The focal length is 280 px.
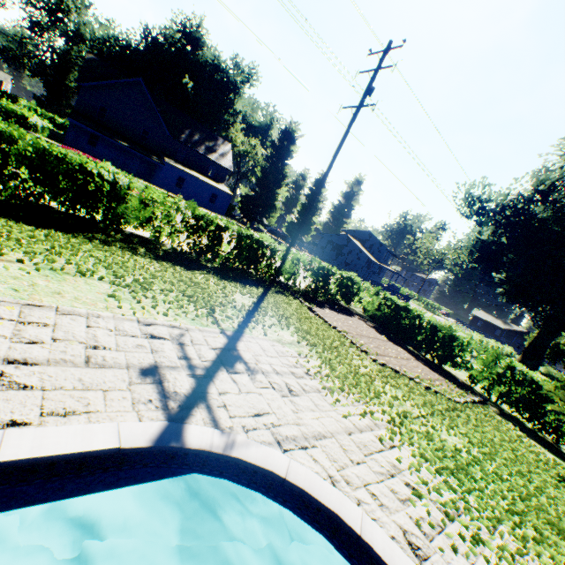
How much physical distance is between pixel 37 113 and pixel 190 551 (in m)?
71.2

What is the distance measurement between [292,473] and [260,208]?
129 feet

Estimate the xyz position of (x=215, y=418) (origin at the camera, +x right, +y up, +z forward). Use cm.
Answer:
(-84, -172, 358)

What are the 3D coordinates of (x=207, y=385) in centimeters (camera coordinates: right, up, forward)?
(-108, -149, 410)

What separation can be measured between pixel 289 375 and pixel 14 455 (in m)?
4.02

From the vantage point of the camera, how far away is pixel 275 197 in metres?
38.8

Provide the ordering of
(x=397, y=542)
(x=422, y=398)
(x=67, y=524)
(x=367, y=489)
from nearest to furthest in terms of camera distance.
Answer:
(x=67, y=524), (x=397, y=542), (x=367, y=489), (x=422, y=398)

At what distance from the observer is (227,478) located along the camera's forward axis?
3.26 meters

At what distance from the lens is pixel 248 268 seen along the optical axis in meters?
11.5

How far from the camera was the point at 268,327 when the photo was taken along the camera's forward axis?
7.43 meters

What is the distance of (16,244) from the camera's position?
529 centimetres

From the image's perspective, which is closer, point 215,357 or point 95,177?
point 215,357

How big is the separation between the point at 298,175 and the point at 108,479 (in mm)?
83354

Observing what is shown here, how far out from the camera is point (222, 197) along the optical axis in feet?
137

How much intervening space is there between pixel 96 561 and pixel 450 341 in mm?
13249

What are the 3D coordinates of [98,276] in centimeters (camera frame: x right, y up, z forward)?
(-372, 12, 571)

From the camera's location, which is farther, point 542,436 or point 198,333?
point 542,436

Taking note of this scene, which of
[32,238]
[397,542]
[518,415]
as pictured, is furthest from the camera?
[518,415]

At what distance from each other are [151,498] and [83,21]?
90505mm

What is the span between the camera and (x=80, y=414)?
279 centimetres

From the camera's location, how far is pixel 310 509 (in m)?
3.20

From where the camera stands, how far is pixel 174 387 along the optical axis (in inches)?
147

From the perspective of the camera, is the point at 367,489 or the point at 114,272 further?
the point at 114,272
